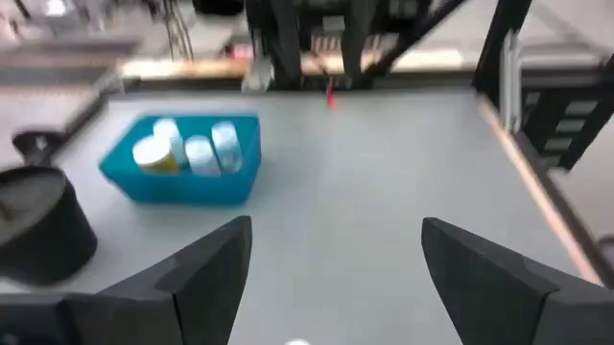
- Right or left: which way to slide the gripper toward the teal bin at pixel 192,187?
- left
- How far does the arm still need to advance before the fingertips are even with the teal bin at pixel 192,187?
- about 25.0 cm
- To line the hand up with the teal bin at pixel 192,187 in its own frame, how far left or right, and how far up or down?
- 15.3 cm left, then 8.6 cm down
